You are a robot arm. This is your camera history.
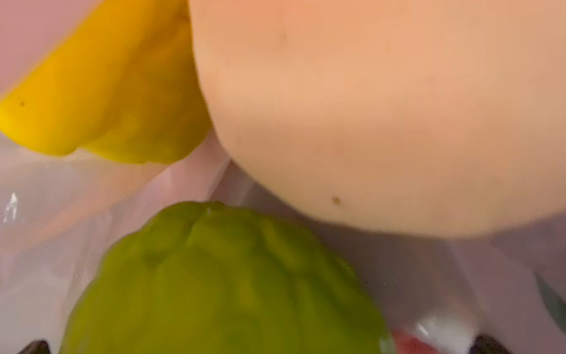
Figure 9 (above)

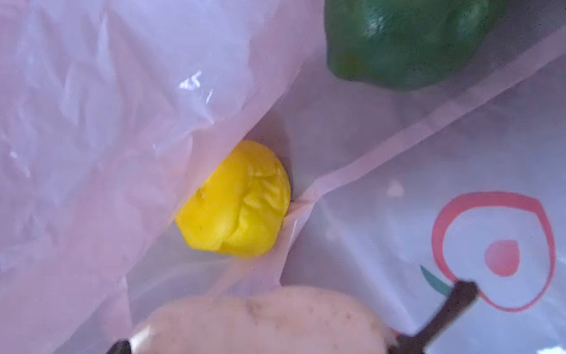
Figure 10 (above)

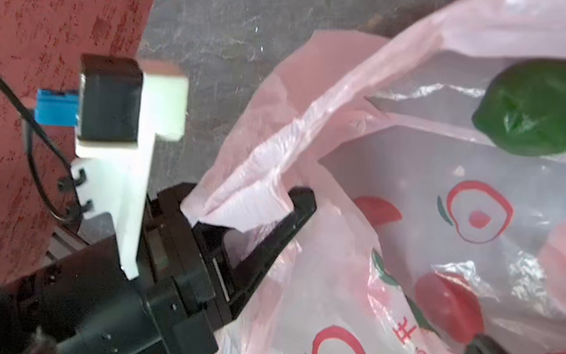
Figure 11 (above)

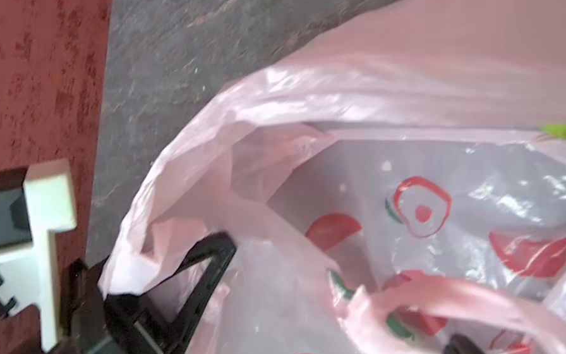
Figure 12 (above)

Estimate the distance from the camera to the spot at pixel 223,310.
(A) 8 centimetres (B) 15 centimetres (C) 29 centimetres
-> C
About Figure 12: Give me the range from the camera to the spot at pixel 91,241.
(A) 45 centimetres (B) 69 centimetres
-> B
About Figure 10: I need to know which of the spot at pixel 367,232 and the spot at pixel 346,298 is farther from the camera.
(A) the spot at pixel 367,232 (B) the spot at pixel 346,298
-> A
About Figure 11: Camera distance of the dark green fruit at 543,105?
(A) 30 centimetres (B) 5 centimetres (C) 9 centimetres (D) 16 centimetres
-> A
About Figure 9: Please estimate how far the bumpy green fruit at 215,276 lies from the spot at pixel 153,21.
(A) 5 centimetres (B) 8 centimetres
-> A
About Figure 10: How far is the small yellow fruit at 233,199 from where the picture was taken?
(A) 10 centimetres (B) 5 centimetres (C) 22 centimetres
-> C
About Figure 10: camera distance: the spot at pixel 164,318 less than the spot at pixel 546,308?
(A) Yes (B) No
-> A
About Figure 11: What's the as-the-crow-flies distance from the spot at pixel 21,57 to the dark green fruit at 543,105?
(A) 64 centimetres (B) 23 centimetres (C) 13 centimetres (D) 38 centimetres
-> A
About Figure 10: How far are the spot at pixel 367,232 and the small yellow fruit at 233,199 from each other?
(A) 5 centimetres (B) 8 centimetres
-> B
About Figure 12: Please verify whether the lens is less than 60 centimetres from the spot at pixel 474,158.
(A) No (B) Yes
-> B
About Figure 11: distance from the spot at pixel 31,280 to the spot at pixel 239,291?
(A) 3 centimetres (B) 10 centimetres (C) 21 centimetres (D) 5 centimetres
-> B
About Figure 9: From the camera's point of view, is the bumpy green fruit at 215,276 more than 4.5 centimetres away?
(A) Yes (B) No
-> A
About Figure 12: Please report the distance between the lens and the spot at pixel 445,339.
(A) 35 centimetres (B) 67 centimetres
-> A
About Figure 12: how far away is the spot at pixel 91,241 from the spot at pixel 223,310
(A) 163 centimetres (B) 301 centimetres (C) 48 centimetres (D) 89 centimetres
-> C
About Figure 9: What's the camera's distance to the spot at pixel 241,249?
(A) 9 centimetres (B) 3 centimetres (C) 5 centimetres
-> A
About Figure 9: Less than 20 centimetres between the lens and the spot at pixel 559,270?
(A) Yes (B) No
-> A
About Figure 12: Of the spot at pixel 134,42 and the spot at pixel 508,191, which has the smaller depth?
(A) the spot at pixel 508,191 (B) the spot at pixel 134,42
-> A
